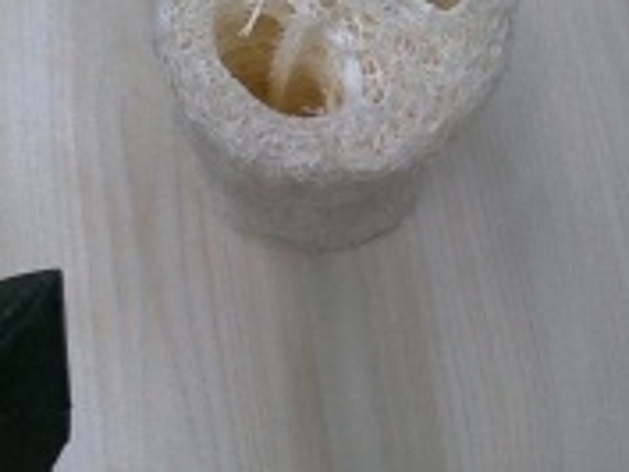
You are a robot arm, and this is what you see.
Is the loofah at (339, 26) located more distant from the camera compared to point (367, 211)?
Options: Yes | No
Answer:
No
Is point (168, 47) located more distant from the camera compared to point (126, 83)?
Options: No | Yes
Answer:
No
Is point (502, 211) located more distant from the camera compared to point (232, 101)?
Options: Yes | No
Answer:
Yes
How much distance lies between point (367, 211) and the loofah at (339, 26), point to point?
Options: 106 millimetres | 48 millimetres
Answer:
48 millimetres
What's the distance to point (353, 310) from the camera position?
Options: 196 millimetres | 113 millimetres
Answer:
196 millimetres
Camera distance of point (76, 388)?
Options: 292 millimetres | 191 millimetres
Answer:
191 millimetres
